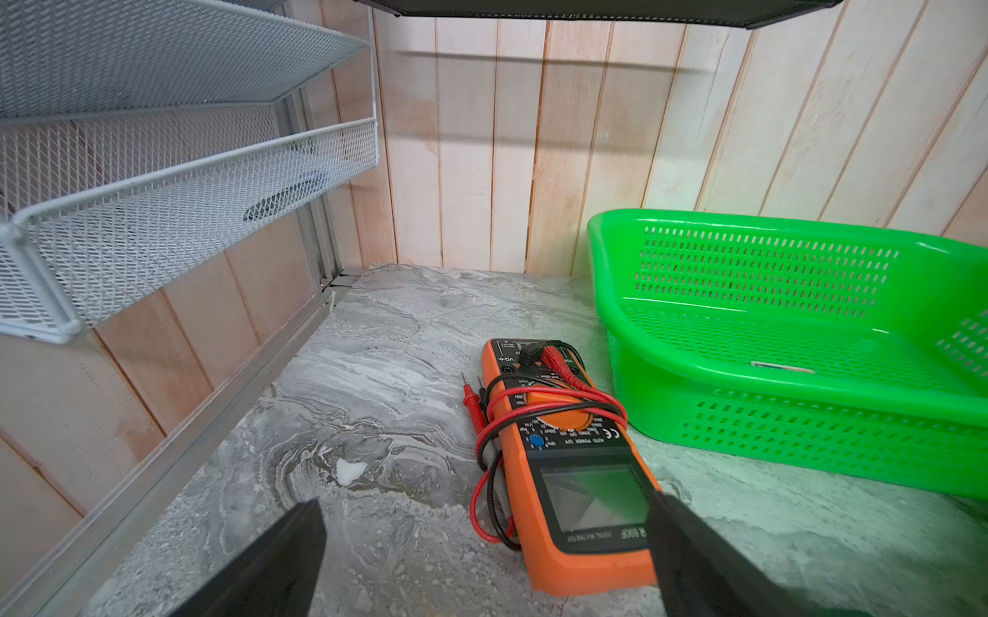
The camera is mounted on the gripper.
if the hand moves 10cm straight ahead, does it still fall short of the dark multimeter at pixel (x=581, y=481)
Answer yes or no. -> no
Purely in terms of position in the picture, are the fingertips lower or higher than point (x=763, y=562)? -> higher
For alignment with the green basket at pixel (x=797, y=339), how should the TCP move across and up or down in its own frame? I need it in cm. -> right: 32.2cm and down: 9.3cm
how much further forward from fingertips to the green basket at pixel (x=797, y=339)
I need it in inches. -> around 9.6in
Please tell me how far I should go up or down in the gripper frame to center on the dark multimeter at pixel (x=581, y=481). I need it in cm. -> down: 6.8cm
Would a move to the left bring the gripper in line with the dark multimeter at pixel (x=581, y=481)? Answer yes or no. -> no
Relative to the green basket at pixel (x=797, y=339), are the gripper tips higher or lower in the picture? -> lower
